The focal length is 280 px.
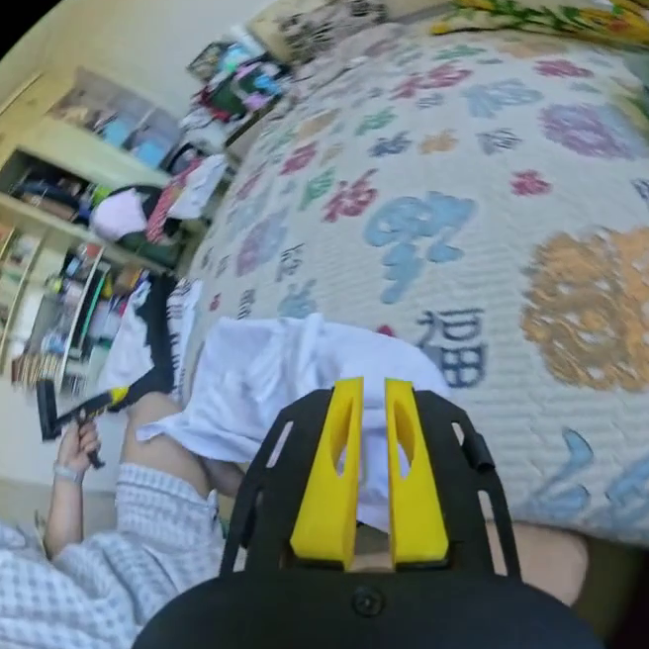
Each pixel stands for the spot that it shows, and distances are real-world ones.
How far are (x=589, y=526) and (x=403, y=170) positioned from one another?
495mm

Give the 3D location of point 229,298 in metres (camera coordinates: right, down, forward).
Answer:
(-0.209, -0.062, 0.607)

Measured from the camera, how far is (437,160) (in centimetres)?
35.8

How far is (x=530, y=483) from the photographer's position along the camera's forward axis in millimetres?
155

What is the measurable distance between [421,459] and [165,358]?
722mm

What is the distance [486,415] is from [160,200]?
6.667 feet

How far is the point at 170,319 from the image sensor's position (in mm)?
702

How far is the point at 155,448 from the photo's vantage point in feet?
1.64

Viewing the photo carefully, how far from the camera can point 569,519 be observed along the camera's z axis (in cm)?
12.6

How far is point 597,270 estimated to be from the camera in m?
0.17

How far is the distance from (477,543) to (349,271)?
1.180 feet

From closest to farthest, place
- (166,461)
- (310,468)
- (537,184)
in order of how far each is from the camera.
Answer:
(310,468)
(537,184)
(166,461)

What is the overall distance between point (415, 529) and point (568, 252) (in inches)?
11.17

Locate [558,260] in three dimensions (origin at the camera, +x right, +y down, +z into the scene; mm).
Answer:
(214, -74, 205)

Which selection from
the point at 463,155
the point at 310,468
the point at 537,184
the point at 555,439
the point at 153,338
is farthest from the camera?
the point at 153,338

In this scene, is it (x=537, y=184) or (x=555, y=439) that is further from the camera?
(x=537, y=184)

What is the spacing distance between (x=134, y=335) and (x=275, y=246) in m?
0.44

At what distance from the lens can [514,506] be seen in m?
0.16

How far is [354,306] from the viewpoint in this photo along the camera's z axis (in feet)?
1.16

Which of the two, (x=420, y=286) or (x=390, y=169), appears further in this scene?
(x=390, y=169)

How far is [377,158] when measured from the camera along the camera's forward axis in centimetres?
45.3

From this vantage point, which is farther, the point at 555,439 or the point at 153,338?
the point at 153,338

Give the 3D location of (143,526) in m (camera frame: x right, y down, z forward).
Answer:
(-0.292, 0.279, 0.302)
